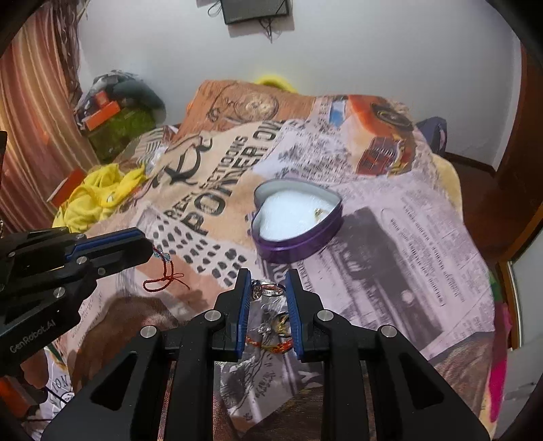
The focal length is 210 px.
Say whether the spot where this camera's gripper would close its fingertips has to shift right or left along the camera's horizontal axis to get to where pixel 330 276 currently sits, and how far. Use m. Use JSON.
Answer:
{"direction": "right", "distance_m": 0.059}

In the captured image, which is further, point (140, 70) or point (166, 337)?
point (140, 70)

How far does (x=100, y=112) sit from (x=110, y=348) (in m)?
1.60

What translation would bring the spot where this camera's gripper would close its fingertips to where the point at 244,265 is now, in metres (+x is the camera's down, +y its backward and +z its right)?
(0.006, -0.081, -0.021)

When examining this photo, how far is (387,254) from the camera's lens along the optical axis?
185 millimetres

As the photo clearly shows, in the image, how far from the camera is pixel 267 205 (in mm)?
234

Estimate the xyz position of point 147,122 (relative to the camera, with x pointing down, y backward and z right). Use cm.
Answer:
(-85.0, -140.7, -98.5)

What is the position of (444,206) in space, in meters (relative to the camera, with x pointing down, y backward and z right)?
(-0.027, -0.227, 0.269)

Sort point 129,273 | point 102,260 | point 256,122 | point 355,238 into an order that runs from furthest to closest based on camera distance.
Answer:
1. point 256,122
2. point 355,238
3. point 129,273
4. point 102,260

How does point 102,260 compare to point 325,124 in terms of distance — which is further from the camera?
point 325,124

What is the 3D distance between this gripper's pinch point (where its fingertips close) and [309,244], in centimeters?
8.0

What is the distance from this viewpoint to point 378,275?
0.17m

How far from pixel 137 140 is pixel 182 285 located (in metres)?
1.17

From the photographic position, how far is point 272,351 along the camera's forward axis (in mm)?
143

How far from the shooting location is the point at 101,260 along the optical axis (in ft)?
0.30

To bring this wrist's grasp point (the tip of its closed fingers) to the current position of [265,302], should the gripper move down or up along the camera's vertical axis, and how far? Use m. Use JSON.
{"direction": "down", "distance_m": 0.032}

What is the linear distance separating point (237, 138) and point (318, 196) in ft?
0.71

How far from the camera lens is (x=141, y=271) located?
181 millimetres

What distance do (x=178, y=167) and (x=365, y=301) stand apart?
1.060 ft

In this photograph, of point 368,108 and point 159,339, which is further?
point 368,108

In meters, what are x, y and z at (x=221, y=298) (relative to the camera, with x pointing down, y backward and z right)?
(0.035, -0.092, -0.020)

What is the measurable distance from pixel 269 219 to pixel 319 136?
8.76 inches

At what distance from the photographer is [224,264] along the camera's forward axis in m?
0.21

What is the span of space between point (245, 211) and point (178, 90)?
5.175 ft

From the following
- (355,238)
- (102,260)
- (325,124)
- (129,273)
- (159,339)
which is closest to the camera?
(159,339)

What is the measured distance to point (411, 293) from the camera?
0.15 meters

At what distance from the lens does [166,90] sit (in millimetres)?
1282
